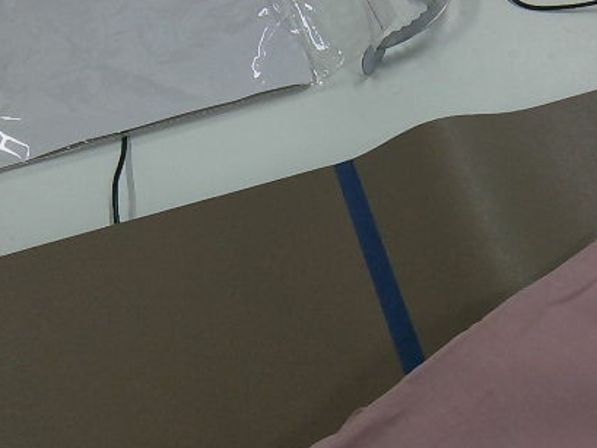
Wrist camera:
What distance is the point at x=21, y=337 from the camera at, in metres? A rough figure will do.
0.32 metres.
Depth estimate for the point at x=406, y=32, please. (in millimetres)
519 millimetres.
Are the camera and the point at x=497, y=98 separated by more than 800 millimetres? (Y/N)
N.
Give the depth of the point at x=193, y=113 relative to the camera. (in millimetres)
523 millimetres.
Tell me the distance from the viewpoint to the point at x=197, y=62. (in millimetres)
550 millimetres.
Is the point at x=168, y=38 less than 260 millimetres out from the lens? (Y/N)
N.
